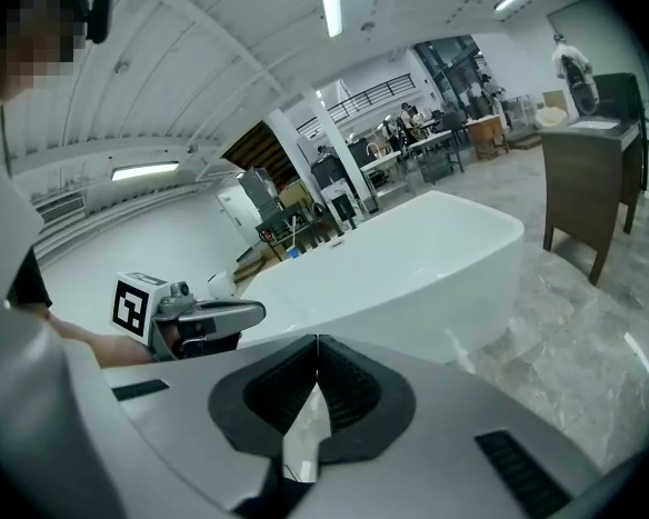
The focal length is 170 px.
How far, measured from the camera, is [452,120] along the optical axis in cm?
249.0

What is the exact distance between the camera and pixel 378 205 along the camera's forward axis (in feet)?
9.680

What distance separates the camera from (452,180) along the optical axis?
2330 mm

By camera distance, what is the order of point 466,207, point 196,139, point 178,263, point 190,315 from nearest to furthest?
point 190,315 → point 466,207 → point 196,139 → point 178,263

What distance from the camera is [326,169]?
3.089 m

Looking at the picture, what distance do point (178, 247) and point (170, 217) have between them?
753 millimetres

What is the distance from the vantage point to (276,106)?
2379 millimetres

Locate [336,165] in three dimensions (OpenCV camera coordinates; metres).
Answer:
(0.242, -1.874, 3.053)

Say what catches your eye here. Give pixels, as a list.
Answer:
- tub (406, 265)

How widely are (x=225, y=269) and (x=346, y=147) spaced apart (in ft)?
13.084

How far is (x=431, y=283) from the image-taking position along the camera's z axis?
18.25 inches

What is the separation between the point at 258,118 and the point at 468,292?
152.10 inches

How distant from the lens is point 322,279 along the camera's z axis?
3.756 feet

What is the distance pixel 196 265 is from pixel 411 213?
13.765 feet

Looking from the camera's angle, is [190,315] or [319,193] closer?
[190,315]

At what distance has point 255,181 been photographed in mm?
3333

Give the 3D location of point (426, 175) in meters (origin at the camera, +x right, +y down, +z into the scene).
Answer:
(1.992, -1.622, 2.778)
